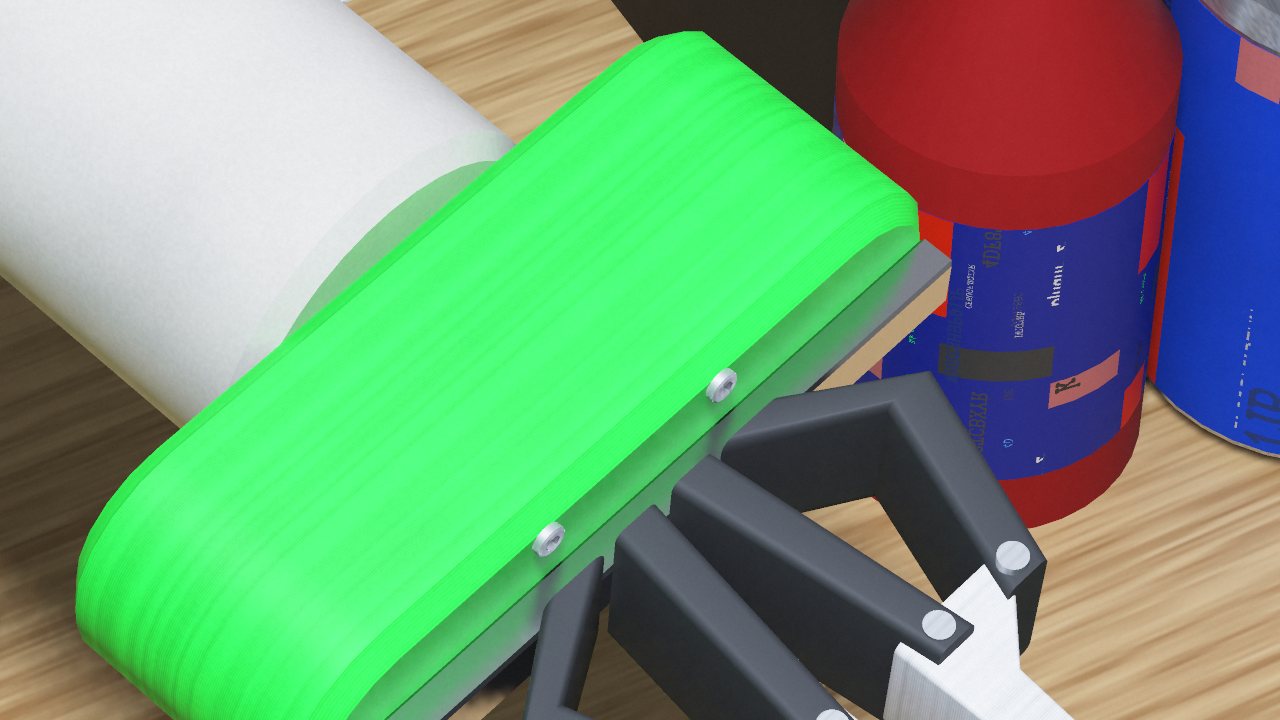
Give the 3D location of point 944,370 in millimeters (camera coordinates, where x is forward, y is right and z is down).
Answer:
(1014, 54, 2)

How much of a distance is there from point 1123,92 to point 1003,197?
2.7 centimetres

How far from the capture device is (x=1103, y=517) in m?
1.048

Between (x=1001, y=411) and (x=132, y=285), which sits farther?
(x=1001, y=411)

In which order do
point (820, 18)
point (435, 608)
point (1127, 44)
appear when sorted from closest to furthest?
point (435, 608)
point (1127, 44)
point (820, 18)

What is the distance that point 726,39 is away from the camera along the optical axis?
1.099m

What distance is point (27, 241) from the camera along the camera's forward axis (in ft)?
2.617

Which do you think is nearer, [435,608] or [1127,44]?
[435,608]

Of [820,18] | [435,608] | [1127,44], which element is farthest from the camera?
[820,18]

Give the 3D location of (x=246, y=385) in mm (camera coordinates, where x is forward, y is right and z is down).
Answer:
(772, -53, 3)

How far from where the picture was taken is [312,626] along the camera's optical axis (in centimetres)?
75.3

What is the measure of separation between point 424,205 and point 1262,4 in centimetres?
23.9

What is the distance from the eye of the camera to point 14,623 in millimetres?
1029

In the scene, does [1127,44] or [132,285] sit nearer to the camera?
[132,285]

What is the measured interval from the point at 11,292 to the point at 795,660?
0.353 metres

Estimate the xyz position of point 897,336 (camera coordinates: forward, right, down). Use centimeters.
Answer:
(80.7, 3.6, -0.3)

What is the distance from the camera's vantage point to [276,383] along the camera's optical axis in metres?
0.771

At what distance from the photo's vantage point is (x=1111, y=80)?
97.4cm

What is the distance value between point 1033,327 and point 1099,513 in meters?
0.058

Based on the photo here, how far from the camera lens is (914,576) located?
3.407 feet

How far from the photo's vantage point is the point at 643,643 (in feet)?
2.568

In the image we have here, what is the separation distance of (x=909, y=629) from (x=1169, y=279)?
0.286 metres

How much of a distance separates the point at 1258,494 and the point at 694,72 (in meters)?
0.278
